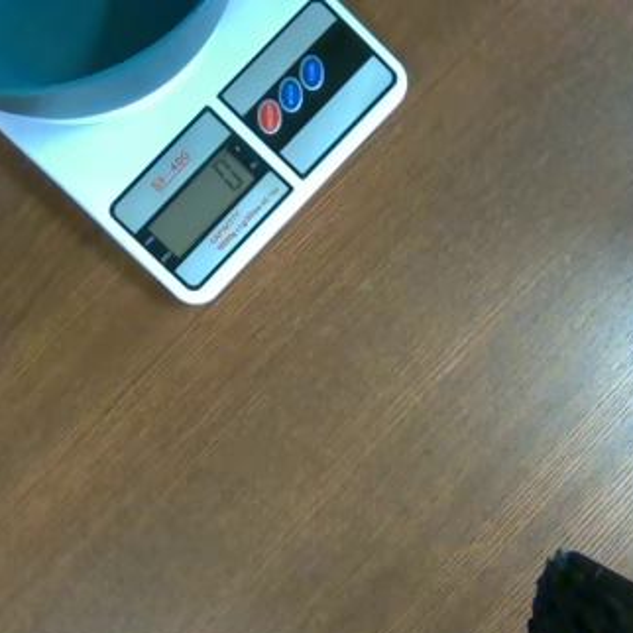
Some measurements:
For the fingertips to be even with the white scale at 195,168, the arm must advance 233 mm.
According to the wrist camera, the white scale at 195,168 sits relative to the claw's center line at 20 mm up.
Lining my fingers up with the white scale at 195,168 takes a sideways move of 25 mm left.
